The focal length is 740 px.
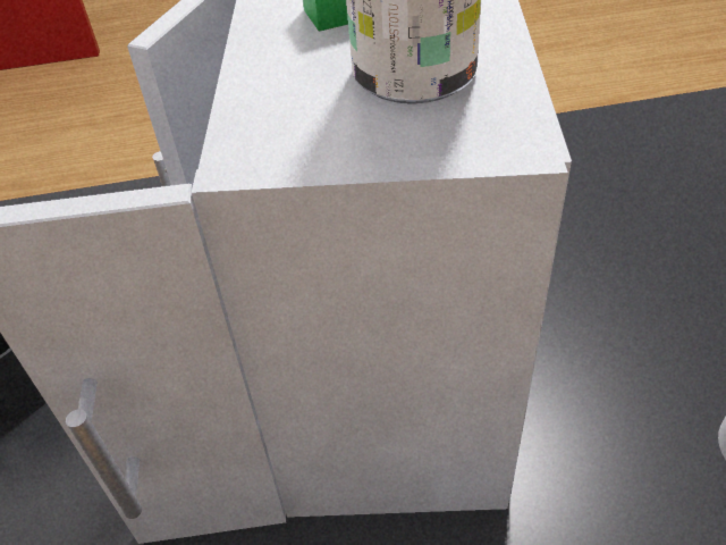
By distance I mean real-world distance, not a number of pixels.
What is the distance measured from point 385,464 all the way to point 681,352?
0.308m

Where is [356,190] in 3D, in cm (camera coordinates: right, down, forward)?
(-0.3, -3.7, 33.6)

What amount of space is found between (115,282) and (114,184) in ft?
1.789

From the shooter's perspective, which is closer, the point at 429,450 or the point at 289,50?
the point at 289,50

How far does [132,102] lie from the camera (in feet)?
6.913

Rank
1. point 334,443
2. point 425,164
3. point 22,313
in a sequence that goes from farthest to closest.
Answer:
point 334,443
point 22,313
point 425,164

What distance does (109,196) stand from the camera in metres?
0.338

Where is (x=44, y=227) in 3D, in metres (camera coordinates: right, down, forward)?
(-0.143, -0.020, 0.333)

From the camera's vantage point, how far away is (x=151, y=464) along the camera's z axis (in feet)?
1.589

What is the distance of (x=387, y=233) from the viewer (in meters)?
0.356

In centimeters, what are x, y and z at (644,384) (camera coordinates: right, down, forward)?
(24.2, 9.6, 63.6)

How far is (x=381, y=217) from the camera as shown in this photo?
0.348m

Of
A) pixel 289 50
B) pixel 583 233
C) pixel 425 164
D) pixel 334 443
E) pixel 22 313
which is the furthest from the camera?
pixel 583 233

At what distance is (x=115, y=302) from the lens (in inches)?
14.66

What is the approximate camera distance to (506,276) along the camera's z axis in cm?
37.9

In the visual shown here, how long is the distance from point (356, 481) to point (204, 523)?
0.120m

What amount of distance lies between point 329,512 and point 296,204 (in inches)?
12.25

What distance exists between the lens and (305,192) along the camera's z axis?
33.7 cm

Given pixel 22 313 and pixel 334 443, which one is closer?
pixel 22 313

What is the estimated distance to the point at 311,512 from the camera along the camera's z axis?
1.859 ft

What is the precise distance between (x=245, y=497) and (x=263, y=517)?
34 mm

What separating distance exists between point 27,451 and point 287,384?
1.019ft

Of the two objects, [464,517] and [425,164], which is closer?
[425,164]
